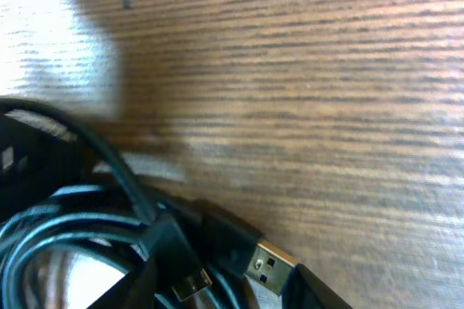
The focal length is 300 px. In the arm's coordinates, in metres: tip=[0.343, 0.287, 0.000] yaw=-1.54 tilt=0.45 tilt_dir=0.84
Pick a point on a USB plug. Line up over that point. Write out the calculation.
USB plug: at (265, 264)
Spot straight below the gripper: (228, 269)
Gap right in the picture ≈ 0.012 m
Gap up in the picture ≈ 0.004 m
Picture right, in the arm's axes = (cos(yaw), sin(yaw)) = (cos(-1.54), sin(-1.54)) = (0.031, -1.000)
Picture up, in the arm's axes = (-sin(yaw), cos(yaw)) = (1.000, 0.031)
Move = gap right × picture right + gap up × picture up = 0.012 × (0.031, -1.000) + 0.004 × (1.000, 0.031) = (0.004, -0.012) m
New position = tip + move = (0.343, 0.287) + (0.004, -0.012) = (0.347, 0.275) m
Distance to move = √(0.004² + (-0.012)²) = 0.013 m
Lined up already (within 0.02 m)? 0.013 < 0.02, so yes
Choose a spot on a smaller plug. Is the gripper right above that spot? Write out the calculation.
Smaller plug: at (192, 284)
Spot straight below the gripper: (228, 269)
Gap right in the picture ≈ -0.009 m
Gap up in the picture ≈ -0.003 m
Picture right, in the arm's axes = (cos(yaw), sin(yaw)) = (cos(-1.54), sin(-1.54)) = (0.031, -1.000)
Picture up, in the arm's axes = (-sin(yaw), cos(yaw)) = (1.000, 0.031)
Move = gap right × picture right + gap up × picture up = -0.009 × (0.031, -1.000) + (-0.003) × (1.000, 0.031) = (-0.003, 0.009) m
New position = tip + move = (0.343, 0.287) + (-0.003, 0.009) = (0.340, 0.296) m
Distance to move = √((-0.003)² + 0.009²) = 0.009 m
Lined up (within 0.02 m)? 0.009 < 0.02, so yes
